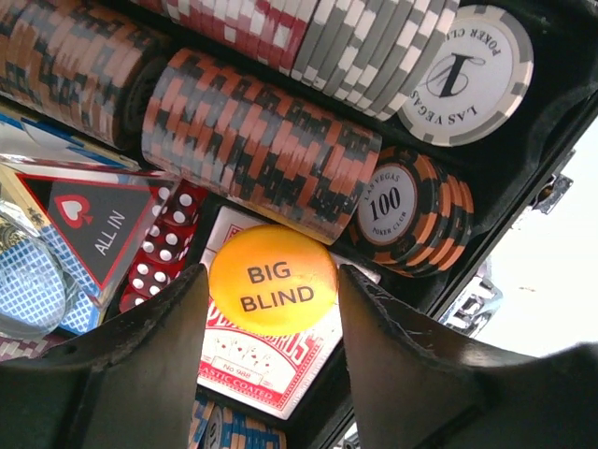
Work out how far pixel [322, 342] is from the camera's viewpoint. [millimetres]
167
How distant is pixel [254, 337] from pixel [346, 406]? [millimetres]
46
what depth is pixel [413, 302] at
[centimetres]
13.9
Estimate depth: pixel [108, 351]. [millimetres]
70
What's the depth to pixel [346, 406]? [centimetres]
16.2
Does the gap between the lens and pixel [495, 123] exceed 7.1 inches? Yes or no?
no
